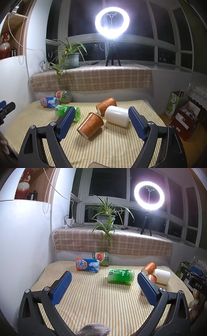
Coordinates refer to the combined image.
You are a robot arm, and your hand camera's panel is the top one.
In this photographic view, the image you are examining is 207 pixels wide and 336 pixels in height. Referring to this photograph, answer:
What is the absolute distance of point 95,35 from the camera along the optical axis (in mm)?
1005

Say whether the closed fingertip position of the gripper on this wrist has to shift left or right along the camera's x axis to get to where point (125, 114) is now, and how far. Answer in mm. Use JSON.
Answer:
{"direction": "right", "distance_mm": 81}

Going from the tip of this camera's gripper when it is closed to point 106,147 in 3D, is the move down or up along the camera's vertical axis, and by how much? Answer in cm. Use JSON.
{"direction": "down", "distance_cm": 16.3}

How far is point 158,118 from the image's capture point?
0.280m

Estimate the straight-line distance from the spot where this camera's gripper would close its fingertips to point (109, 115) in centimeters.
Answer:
18.0

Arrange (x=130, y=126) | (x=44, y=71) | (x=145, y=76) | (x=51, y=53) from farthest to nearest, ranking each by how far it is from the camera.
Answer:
(x=51, y=53) → (x=44, y=71) → (x=145, y=76) → (x=130, y=126)

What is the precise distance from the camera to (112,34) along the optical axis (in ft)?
1.524

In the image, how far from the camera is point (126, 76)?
46.1 cm

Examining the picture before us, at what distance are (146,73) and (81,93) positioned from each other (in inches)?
17.22

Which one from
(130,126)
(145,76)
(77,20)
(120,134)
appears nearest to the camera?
(120,134)

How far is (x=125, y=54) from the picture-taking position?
1.145 meters

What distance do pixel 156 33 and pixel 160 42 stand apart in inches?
7.51

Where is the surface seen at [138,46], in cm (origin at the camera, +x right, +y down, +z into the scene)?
(59.4, -64.7, 108.8)

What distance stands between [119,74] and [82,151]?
0.423 meters

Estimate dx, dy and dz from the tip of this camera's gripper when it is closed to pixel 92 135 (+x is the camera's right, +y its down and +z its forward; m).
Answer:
(-0.034, 0.135, 0.109)

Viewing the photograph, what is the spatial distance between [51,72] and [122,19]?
63.3 cm

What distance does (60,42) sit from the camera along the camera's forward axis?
98.6 centimetres

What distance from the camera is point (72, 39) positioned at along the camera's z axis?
1.010 metres

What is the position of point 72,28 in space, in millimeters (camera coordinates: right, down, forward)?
(-480, -925, 965)

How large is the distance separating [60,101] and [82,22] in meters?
1.212

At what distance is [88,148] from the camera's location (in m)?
0.197

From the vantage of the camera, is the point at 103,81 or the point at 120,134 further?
the point at 103,81

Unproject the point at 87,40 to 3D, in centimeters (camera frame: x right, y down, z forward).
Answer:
(-21.5, -67.5, 102.9)

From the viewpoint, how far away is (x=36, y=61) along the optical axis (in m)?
0.540

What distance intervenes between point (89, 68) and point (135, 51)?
985 millimetres

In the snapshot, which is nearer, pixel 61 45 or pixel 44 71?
pixel 44 71

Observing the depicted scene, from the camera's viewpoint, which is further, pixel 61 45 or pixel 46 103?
pixel 61 45
